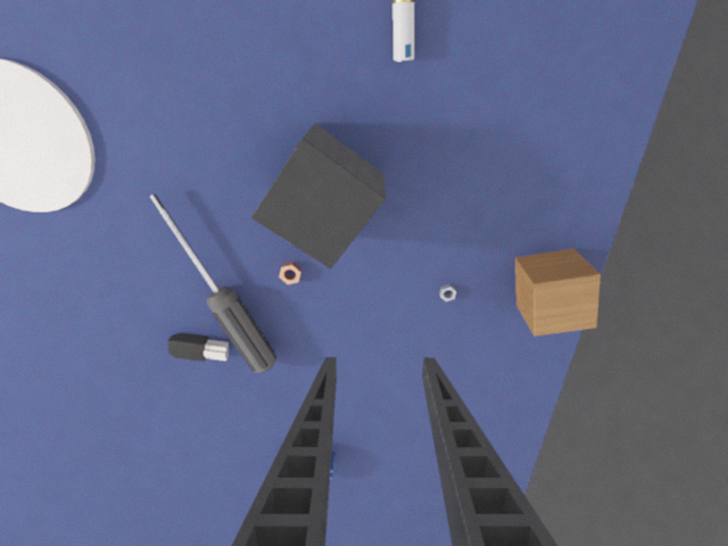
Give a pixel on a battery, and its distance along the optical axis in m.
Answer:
(403, 30), 0.212 m

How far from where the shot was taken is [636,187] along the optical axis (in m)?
1.144

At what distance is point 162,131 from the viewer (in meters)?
0.247

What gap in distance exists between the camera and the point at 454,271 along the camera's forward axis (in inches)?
11.21

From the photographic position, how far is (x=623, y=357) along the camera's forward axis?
1.403 meters

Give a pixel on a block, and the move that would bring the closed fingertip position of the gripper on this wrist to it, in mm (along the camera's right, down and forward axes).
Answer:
(322, 197), offset (-26, -68, 76)

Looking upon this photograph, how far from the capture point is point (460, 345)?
31.2cm

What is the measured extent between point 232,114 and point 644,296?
1413mm

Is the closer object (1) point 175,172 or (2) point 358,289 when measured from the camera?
(1) point 175,172

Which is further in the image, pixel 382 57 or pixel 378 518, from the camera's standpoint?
pixel 378 518

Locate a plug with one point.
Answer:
(197, 347)

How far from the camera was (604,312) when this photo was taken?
1325 mm

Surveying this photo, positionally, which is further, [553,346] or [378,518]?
[378,518]

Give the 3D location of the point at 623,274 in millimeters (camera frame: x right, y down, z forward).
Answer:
(770, 5, 1265)

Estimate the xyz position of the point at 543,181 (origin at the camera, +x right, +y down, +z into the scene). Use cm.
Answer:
(10.8, -5.5, 25.6)

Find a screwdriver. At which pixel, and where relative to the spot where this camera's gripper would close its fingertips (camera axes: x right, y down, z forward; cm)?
[229,311], offset (-9.3, -0.5, 14.2)

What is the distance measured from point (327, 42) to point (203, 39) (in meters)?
0.065

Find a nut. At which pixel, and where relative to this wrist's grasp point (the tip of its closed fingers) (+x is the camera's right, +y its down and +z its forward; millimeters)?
(290,278), offset (-54, -27, 149)

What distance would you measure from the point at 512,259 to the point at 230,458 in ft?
0.947

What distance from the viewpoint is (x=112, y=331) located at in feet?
1.024

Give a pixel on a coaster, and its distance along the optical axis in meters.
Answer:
(40, 142), 0.247 meters

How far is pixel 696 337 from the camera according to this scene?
1362 millimetres

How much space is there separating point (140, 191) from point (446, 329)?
0.725 ft
